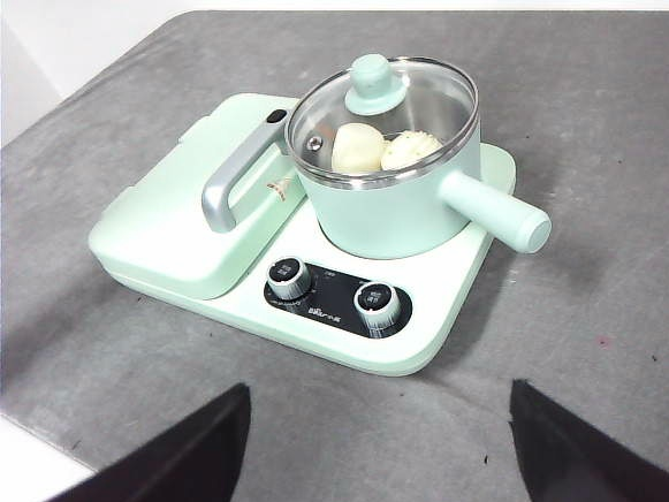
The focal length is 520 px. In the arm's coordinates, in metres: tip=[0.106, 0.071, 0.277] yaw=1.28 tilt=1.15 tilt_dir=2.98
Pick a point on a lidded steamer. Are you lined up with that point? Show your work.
Lidded steamer: pixel (392, 195)
Spot straight below the gripper: below the image
Gap right in the image: about -0.024 m
Gap up in the image: about 0.240 m
Image right, in the arm's axes = (cos(yaw), sin(yaw)) = (cos(1.28), sin(1.28)) = (0.287, 0.958)
Image up, in the arm's axes = (-sin(yaw), cos(yaw)) = (-0.958, 0.287)
Move = gap right * image right + gap up * image up = -0.024 * (0.287, 0.958) + 0.240 * (-0.958, 0.287) = (-0.237, 0.046) m
Target = tip + move = (0.106, 0.071) + (-0.237, 0.046) = (-0.131, 0.117) m
Length of the move = sqrt((-0.237)^2 + 0.046^2) = 0.241 m
Lined up (within 0.02 m)? 0.241 >= 0.02, so no
